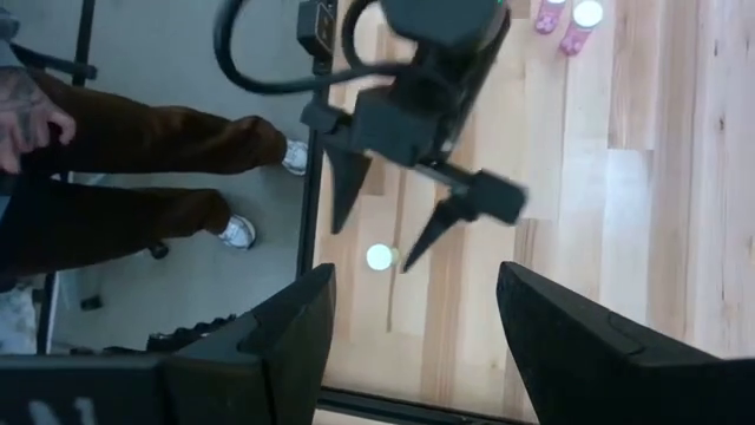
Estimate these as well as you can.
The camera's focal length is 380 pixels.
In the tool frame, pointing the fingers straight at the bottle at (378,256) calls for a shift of 0.6 in to the left and 4.8 in down.
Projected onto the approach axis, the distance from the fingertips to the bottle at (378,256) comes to 9.8 in.
